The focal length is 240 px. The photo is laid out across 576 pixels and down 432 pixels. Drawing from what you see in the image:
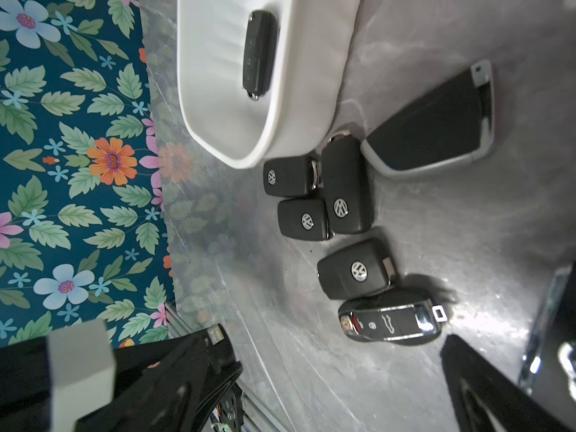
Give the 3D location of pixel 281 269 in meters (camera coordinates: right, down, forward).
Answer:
(-0.004, 0.052, 0.255)

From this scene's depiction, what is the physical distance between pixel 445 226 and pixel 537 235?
0.039 metres

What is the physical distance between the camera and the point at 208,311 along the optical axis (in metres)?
0.438

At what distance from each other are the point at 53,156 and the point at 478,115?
74.5 centimetres

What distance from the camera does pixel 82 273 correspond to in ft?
2.014

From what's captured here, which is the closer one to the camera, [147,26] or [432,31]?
[432,31]

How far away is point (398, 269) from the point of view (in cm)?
15.3

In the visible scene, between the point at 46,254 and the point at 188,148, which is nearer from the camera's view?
the point at 188,148

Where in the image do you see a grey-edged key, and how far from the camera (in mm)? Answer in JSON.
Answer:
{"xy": [436, 123], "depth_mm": 114}

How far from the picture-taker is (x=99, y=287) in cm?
63.5

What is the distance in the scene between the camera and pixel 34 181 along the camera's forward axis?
1.819ft

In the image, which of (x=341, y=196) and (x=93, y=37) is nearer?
(x=341, y=196)

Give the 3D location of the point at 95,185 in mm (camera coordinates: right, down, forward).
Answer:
(-439, -67, 611)

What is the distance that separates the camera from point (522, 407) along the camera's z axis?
5.6 cm

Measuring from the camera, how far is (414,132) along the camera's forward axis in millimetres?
123

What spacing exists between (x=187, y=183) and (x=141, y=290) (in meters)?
0.393

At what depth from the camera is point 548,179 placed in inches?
3.64

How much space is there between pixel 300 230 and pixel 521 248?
13.7 cm
